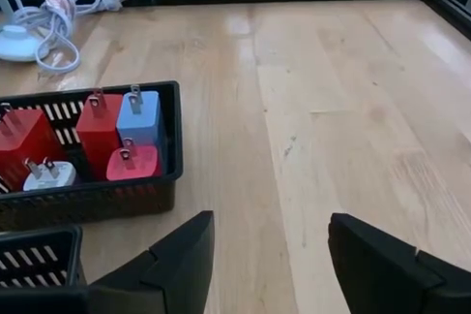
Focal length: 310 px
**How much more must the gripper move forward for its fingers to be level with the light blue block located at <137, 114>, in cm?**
13.0cm more.

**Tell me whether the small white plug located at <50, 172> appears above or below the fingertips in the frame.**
The small white plug located at <50, 172> appears above the fingertips in the frame.

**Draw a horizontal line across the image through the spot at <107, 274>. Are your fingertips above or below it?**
The fingertips appear above the spot at <107, 274> in the image.

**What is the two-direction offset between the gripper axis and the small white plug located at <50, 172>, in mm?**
Aligning the claw with the small white plug located at <50, 172> in the tool frame takes 142mm left and 22mm down.

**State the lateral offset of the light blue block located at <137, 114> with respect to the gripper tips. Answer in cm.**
8.6cm left to line up with the light blue block located at <137, 114>.

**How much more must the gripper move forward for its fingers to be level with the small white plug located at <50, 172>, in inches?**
Roughly 4.1in.

